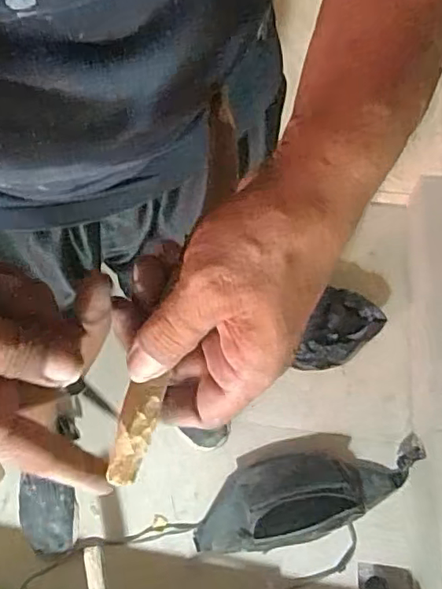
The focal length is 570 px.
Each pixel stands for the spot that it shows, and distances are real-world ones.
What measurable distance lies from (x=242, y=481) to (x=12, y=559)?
0.465 meters

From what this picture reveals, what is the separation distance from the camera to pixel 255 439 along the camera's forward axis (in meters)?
1.207

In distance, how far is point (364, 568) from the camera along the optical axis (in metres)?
1.125

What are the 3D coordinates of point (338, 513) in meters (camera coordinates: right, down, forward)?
(0.211, 0.408, 1.077)

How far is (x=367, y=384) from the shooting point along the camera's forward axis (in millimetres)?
1255

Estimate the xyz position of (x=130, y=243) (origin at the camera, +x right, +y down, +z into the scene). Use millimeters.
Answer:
(-100, -54, 608)

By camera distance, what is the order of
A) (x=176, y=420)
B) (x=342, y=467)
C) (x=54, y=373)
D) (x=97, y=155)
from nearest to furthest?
(x=54, y=373) → (x=176, y=420) → (x=97, y=155) → (x=342, y=467)

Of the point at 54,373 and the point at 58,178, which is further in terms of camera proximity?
the point at 58,178

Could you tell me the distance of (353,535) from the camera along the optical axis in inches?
44.70

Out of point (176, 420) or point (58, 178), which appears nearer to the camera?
point (176, 420)

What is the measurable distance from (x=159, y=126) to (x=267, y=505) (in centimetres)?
88.2

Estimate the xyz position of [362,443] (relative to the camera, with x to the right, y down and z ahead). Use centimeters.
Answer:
(28.0, 30.5, 119.7)

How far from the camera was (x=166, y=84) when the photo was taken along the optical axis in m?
0.322

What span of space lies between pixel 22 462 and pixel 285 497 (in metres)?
0.915

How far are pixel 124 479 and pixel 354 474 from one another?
0.968 meters

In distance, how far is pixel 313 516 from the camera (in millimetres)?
1069

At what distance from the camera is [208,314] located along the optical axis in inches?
9.79

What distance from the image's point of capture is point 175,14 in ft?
0.949

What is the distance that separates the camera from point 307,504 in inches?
42.74

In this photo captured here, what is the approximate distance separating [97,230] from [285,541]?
0.740 m

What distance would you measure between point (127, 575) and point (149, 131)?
945mm

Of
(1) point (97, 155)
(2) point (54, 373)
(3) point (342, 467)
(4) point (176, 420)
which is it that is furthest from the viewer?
(3) point (342, 467)
